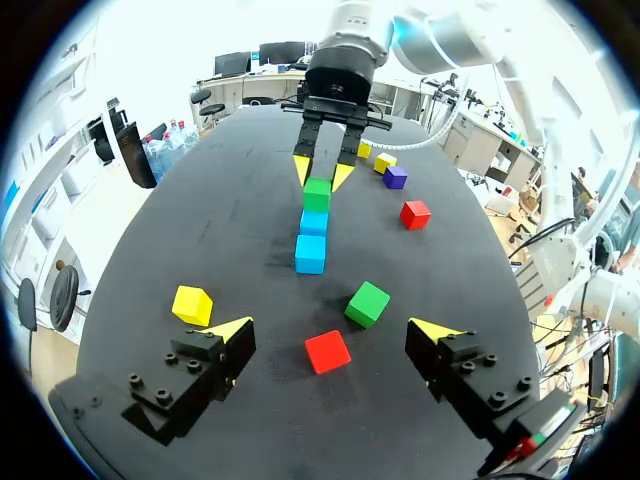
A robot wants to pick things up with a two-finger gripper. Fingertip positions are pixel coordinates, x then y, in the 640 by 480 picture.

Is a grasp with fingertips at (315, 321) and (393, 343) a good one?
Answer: No

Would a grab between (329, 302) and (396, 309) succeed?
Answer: Yes

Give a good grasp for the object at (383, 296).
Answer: [[343, 295], [386, 322]]

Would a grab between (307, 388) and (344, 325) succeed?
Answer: Yes

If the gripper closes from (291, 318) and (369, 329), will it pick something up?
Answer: No

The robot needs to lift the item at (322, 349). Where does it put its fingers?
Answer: [[298, 364], [351, 345]]

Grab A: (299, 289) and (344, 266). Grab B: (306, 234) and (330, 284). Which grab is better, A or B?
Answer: B

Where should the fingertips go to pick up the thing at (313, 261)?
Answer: [[287, 257], [332, 260]]

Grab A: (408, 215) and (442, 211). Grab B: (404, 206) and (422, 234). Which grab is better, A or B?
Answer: B

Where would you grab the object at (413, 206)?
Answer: [[400, 206], [427, 232]]

